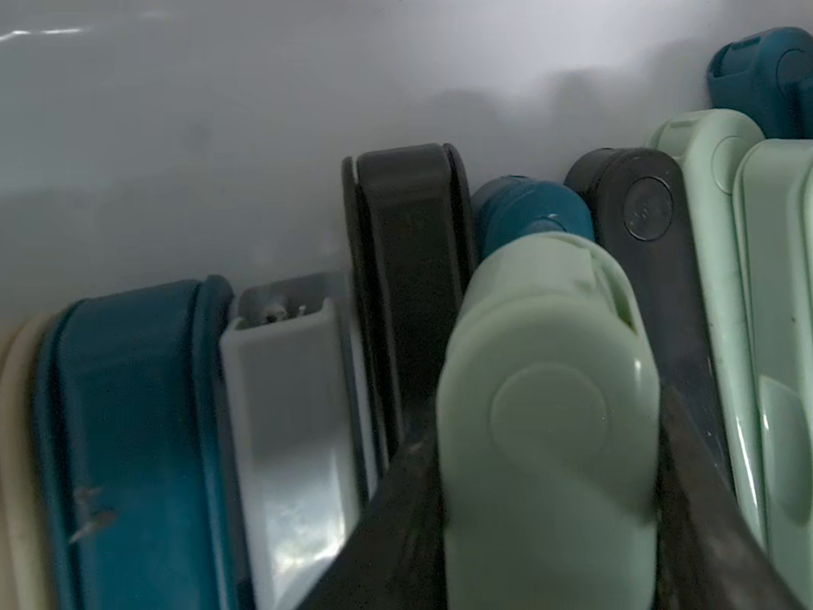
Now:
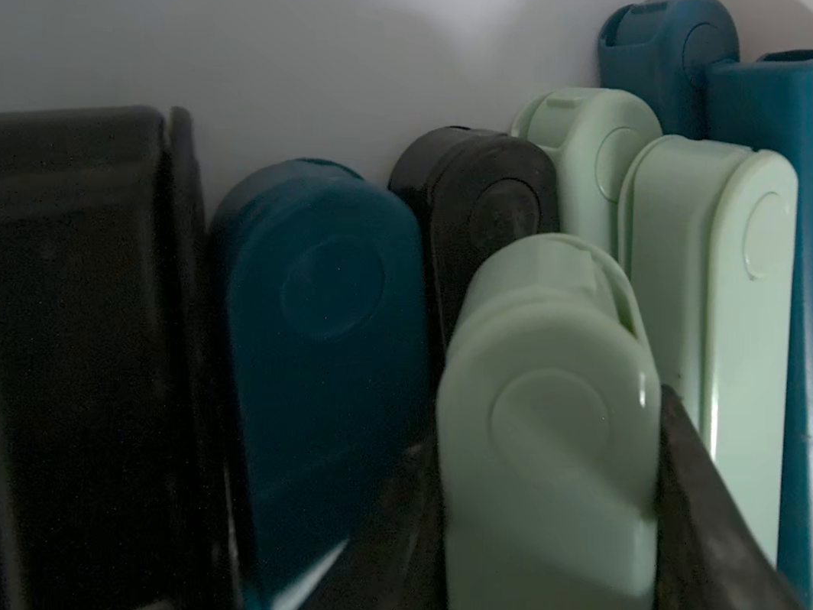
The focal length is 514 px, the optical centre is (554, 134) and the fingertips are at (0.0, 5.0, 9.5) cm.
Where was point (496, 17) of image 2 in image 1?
[627, 67]
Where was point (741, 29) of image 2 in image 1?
out of view
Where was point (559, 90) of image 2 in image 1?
[680, 115]
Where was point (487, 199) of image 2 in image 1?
[633, 195]
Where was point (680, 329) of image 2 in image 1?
[790, 282]
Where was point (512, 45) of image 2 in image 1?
[642, 86]
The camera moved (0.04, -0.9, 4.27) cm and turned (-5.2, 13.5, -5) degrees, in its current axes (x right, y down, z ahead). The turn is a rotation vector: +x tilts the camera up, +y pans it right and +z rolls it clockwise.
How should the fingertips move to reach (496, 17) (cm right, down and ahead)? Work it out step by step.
Same point in image 1: (627, 67)
Lens distortion: small
Without the rotation = (627, 67) rotated by (5.2, -13.5, 5) degrees = (513, 21)
Shift in x = 513 - 496 = 17 px
Pixels from centre = 513 - 554 = -41 px
Depth = (focal length × move right - pixels from centre × move ahead) / shift = (514 × 0.04 - (-41) × 4.27) / 17 = (20.56 - (-175.07)) / 17 = 195.63 / 17 = 11.5 cm
Right of the camera = (x - centre x) × depth / focal length = (496 - 554) × 11.5 / 514 = -1.3 cm
Down from the camera = (y - centre y) × depth / focal length = (17 - 134) × 11.5 / 514 = -2.6 cm
Offset = (right, down, depth) - fingertips = (-1.3, -2.6, 11.5) - (0.0, 5.0, 9.5) = (-1.3, -7.6, 2.0) cm
Between the fingers? no
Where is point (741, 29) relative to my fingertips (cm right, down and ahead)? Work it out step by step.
Same point in image 1: out of view, so can't triangulate
Estimated depth ≈ 14.6 cm
Right of the camera ≈ 5.3 cm
Down from the camera ≈ -2.8 cm
Offset = (right, down, depth) - fingertips = (5.3, -2.8, 14.6) - (0.0, 5.0, 9.5) = (5.3, -7.8, 5.1) cm
Between the fingers? no
